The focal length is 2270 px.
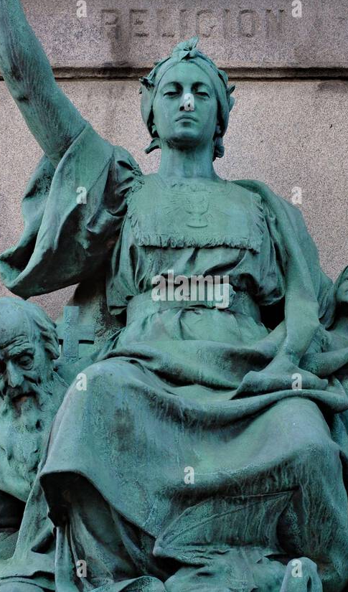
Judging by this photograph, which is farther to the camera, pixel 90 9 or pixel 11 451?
pixel 90 9

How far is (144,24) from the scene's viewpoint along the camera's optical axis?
1109cm

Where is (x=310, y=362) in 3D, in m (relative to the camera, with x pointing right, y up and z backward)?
(0.54, -0.26, -8.95)

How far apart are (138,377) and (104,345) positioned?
835mm

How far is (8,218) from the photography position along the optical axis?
10745 millimetres

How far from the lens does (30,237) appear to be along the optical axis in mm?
9430

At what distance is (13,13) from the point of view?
8972mm

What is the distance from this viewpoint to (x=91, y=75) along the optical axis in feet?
36.0

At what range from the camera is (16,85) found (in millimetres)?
9101

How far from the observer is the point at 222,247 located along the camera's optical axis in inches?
358

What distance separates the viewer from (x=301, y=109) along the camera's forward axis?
35.9 ft

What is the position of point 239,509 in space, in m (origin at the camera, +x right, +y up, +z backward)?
(0.24, -0.77, -8.22)

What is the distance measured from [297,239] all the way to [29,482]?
1556mm

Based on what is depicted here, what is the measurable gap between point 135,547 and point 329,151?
3287 mm

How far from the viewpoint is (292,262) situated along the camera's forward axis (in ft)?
30.4

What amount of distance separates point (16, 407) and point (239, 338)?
0.91 metres

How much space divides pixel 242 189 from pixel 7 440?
150cm

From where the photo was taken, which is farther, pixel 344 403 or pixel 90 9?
pixel 90 9

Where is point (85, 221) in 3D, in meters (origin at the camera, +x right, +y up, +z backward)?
(-0.36, 0.30, -9.25)

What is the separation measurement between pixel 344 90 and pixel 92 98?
1215 mm

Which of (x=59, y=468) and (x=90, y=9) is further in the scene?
(x=90, y=9)
